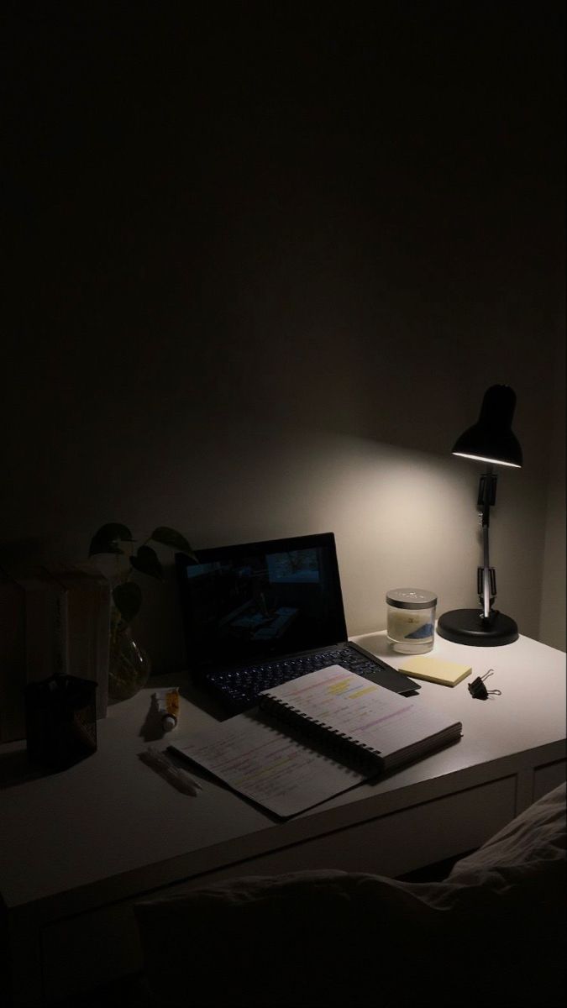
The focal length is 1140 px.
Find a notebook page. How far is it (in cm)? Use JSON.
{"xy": [359, 710], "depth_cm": 146.1}
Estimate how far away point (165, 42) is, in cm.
155.9
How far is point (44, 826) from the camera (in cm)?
126.0
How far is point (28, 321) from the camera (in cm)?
152.2
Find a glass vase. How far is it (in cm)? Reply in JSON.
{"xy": [125, 661], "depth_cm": 155.5}
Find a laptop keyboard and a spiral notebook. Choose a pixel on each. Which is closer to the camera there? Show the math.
Laptop keyboard: at (284, 671), depth ~ 160.4 cm
Spiral notebook: at (317, 740), depth ~ 142.0 cm
Depths: 142.0 < 160.4
Answer: spiral notebook
